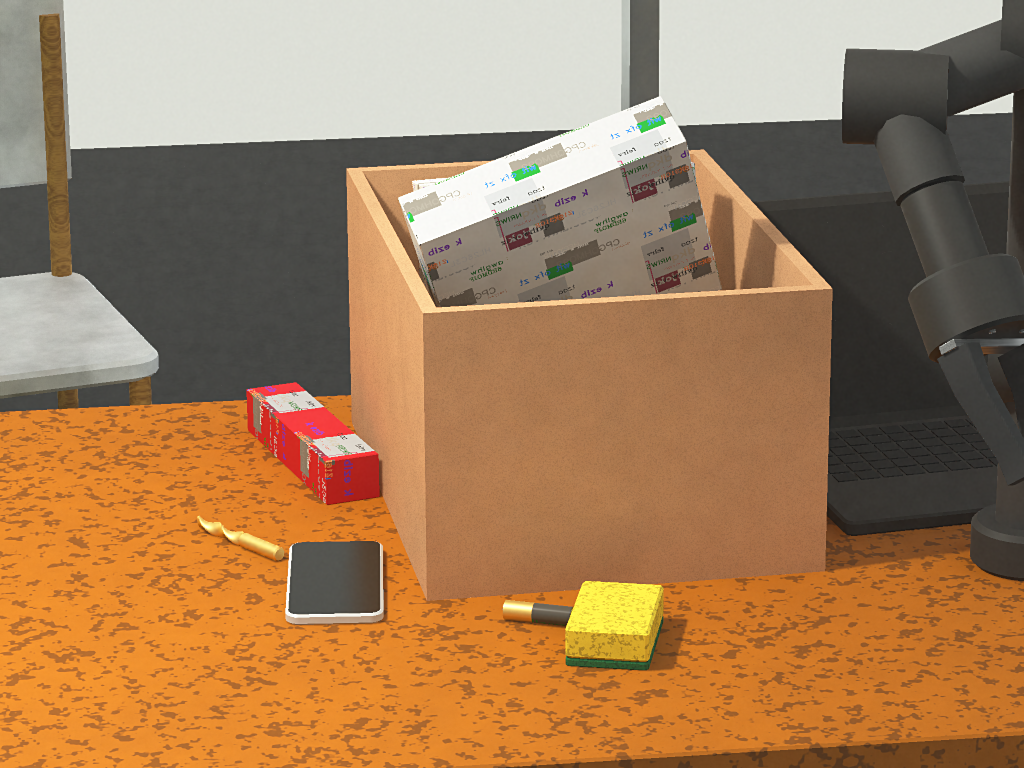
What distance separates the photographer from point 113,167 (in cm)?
694.3

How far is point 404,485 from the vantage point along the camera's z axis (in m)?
2.58

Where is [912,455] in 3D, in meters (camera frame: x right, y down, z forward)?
(0.321, 0.057, 2.748)

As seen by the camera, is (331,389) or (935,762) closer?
(935,762)

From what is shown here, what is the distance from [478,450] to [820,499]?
262 mm

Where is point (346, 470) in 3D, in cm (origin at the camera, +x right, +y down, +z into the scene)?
(-13.0, 6.8, 268.2)

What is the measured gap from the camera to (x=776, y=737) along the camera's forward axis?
2270 mm

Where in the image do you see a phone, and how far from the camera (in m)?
(335, 583), 2.509 m

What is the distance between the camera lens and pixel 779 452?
2511 mm

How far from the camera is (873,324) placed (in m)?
2.82

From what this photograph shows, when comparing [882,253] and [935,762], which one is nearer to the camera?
[935,762]

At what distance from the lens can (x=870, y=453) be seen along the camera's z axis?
9.033ft

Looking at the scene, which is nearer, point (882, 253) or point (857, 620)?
point (857, 620)

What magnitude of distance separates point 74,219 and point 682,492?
4206 mm

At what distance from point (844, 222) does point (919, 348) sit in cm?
12.2

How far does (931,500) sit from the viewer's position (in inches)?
104.51

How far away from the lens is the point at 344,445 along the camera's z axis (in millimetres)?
2706

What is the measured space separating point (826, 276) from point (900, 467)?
0.19 metres
